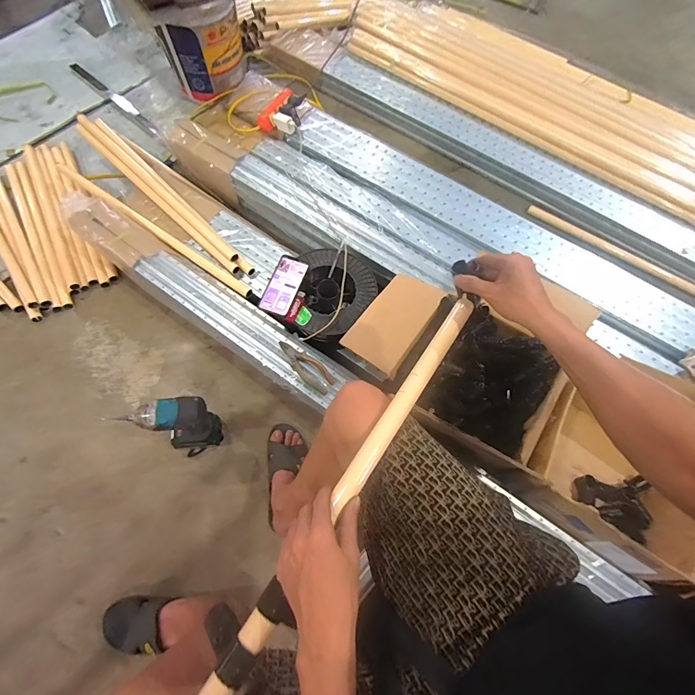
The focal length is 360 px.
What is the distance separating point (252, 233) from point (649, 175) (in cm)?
130.7

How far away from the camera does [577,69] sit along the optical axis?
1.446 metres

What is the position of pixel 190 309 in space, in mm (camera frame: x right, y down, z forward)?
(-387, -95, 888)

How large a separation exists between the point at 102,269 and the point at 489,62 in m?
1.517

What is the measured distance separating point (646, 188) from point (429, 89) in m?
0.807

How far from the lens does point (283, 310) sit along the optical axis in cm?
85.4

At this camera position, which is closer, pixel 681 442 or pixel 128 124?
pixel 681 442

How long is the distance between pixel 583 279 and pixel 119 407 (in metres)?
1.344

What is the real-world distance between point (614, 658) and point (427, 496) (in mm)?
217

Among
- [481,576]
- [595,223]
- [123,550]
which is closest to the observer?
[481,576]

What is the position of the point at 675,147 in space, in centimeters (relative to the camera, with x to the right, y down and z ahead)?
(111.9, -68.2, 122.6)

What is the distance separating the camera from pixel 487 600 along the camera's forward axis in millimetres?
402

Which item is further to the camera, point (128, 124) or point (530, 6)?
point (530, 6)

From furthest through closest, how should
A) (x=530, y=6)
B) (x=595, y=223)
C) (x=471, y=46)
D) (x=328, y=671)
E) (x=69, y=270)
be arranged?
(x=530, y=6) > (x=471, y=46) > (x=595, y=223) > (x=69, y=270) > (x=328, y=671)

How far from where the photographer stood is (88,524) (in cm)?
81.2

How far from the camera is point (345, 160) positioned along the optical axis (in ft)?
3.888

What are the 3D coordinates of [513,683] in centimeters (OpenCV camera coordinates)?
(16.4, 33.2, 35.5)

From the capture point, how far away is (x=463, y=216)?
1.126 meters

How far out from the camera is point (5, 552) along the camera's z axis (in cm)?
76.6

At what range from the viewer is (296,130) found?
1.183 m

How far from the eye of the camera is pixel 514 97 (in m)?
1.260

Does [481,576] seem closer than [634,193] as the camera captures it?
Yes

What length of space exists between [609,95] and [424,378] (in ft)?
5.088
